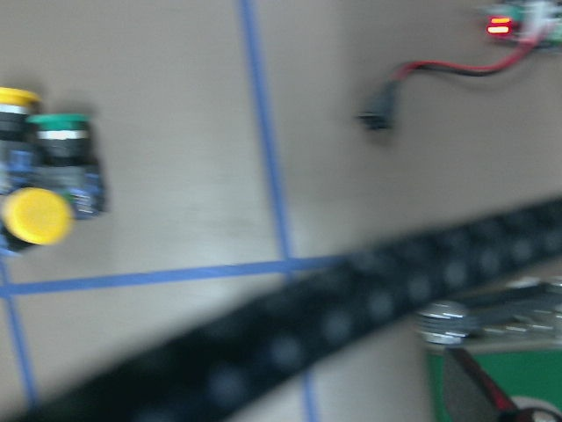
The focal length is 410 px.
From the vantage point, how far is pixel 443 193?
0.317 meters

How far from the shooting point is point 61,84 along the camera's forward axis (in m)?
0.320

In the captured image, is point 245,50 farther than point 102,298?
No

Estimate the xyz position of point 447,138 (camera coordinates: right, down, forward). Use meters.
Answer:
(0.125, -0.057, 0.311)

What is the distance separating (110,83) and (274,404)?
11.62 inches

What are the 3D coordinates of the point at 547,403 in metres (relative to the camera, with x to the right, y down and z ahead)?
(0.170, 0.123, 0.261)

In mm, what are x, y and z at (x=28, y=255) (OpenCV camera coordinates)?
(-213, 36, 340)

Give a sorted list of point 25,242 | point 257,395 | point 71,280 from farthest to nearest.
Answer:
point 71,280
point 25,242
point 257,395

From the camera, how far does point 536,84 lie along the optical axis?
302mm

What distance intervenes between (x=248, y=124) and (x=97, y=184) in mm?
126

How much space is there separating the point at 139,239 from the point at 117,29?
0.539 feet

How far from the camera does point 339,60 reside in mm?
307

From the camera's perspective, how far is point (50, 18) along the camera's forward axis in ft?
1.029

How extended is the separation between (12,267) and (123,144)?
143 millimetres

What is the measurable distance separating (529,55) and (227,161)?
0.238m

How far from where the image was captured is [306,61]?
30.8 cm

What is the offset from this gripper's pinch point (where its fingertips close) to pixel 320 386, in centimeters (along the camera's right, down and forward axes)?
(1.9, 8.8, 18.0)

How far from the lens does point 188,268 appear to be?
33.5 centimetres

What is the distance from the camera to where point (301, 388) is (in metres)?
0.342

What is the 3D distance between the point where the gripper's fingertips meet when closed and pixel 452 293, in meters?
0.170

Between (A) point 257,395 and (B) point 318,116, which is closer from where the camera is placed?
(A) point 257,395

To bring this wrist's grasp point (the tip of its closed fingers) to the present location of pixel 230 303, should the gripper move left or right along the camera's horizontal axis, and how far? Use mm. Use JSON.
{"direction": "left", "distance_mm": 56}

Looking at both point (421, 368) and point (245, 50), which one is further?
point (421, 368)

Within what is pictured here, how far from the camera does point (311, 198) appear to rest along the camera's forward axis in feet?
1.057

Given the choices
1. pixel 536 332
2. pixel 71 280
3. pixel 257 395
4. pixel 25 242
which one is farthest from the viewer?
pixel 71 280

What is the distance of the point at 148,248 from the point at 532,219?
30.3 centimetres

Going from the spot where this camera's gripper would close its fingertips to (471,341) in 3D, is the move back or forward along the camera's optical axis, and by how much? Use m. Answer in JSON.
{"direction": "forward", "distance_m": 0.102}
